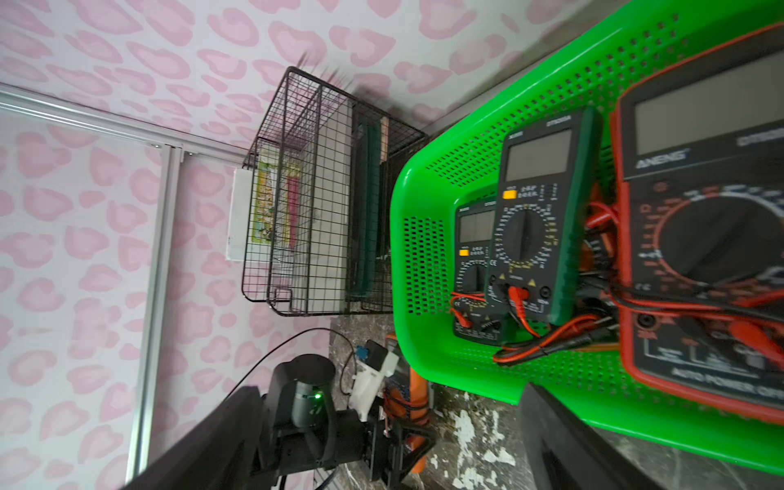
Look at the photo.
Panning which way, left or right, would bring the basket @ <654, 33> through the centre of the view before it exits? Right.
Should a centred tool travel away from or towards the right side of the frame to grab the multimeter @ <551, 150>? Towards.
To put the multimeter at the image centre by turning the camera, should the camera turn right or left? Right.
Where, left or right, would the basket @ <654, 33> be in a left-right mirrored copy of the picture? Left.
